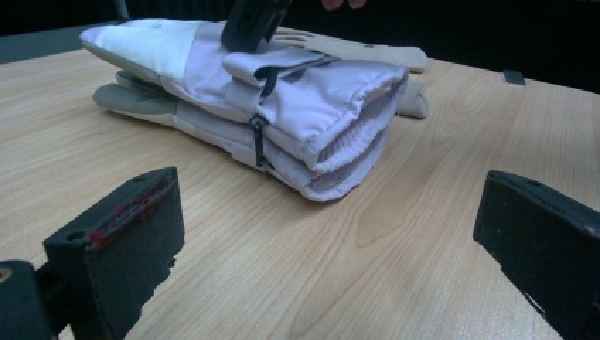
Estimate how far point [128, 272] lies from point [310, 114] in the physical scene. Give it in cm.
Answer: 11.6 centimeters
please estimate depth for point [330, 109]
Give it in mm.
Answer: 164 millimeters
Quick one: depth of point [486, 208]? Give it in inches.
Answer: 3.4 inches
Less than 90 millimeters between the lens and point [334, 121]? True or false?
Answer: false
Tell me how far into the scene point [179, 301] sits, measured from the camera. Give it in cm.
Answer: 13.6 centimeters
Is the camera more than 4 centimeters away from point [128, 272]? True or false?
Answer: true
